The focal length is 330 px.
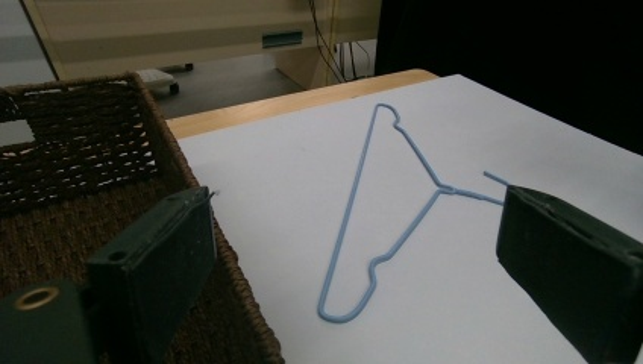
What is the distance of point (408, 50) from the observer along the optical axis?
134.2 cm

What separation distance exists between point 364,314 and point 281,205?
144 mm

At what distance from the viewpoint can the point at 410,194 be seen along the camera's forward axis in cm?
38.5

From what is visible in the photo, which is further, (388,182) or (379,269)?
(388,182)

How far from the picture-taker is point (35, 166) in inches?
11.83

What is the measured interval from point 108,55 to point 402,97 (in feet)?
3.855

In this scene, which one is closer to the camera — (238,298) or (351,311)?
(238,298)

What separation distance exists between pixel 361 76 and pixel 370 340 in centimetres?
204.6

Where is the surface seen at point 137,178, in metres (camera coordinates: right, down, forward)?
(-0.200, -0.004, 0.354)

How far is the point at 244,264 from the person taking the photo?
0.293m

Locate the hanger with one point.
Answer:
(379, 205)

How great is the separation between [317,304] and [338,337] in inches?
1.24

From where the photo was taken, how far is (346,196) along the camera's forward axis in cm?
37.3

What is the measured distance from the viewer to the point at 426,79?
2.309 ft

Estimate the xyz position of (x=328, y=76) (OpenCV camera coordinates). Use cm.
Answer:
(3.6, -57.9, 180.3)

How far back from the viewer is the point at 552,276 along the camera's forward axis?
0.074 meters

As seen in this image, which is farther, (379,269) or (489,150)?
(489,150)

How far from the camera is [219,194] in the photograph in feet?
1.183
